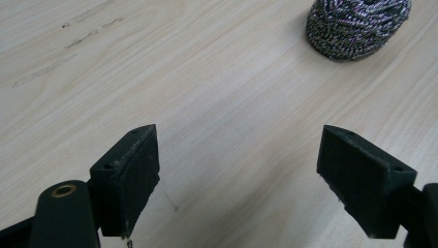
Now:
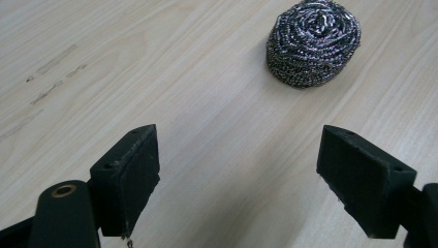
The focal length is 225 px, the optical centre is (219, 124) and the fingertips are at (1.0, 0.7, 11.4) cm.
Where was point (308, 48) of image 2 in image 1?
[357, 13]
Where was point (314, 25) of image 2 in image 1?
out of view
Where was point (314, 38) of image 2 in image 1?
[364, 4]
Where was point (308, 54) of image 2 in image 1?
[356, 19]
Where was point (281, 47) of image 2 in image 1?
[327, 12]
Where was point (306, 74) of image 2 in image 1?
[349, 43]
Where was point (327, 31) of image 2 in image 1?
out of view
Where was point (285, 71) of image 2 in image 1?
[327, 40]
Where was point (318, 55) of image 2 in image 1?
[367, 21]
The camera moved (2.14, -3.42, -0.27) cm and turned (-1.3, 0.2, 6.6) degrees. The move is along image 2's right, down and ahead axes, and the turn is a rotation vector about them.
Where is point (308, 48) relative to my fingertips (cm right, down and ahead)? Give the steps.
Same point in image 1: (357, 13)
Lens distortion: small
Corrected for the turn = (357, 13) rotated by (1.3, -0.2, -6.6) degrees = (344, -9)
Shift in y = -9 - 48 = -57 px
Pixels from centre = -9 - 124 = -133 px
Depth = (focal length × move down - pixels from centre × move ahead) / shift = (225 × (-3.42) - (-133) × (-0.27)) / (-57) = (-769.5 - 35.91) / (-57) = -805.41 / (-57) = 14.1 cm
Right of the camera = (x - centre x) × depth / focal length = (308 - 219) × 14.1 / 225 = 5.6 cm
Down from the camera = (y - centre y) × depth / focal length = (48 - 124) × 14.1 / 225 = -4.8 cm
From the fingertips = (right, down, depth) - fingertips = (5.6, -4.8, 14.1) - (1.0, 0.7, 11.4) = (4.6, -5.5, 2.7) cm
If I closed now, would that point be between the fingertips? no
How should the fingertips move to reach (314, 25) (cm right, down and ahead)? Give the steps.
Same point in image 1: out of view, so can't triangulate
Estimated depth ≈ 14.4 cm
Right of the camera = (x - centre x) × depth / focal length = (314 - 219) × 14.4 / 225 = 6.1 cm
Down from the camera = (y - centre y) × depth / focal length = (25 - 124) × 14.4 / 225 = -6.3 cm
From the fingertips = (right, down, depth) - fingertips = (6.1, -6.3, 14.4) - (1.0, 0.7, 11.4) = (5.1, -7.0, 3.0) cm
If I closed now, would that point be between the fingertips? no
